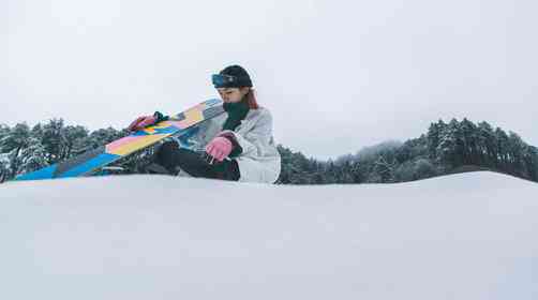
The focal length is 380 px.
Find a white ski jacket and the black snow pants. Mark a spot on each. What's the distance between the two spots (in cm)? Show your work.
White ski jacket: pixel (250, 143), depth ≈ 222.8 cm
Black snow pants: pixel (195, 163), depth ≈ 209.2 cm
Difference in the image plane ≈ 32.0 cm
Depth difference = 222.8 − 209.2 = 13.6 cm
Straight-line distance = √(difference in the image plane² + depth difference²) = √(32.0² + 13.6²) = 34.8 cm
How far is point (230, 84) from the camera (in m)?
2.357
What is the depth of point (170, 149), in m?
2.245
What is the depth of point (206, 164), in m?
2.064
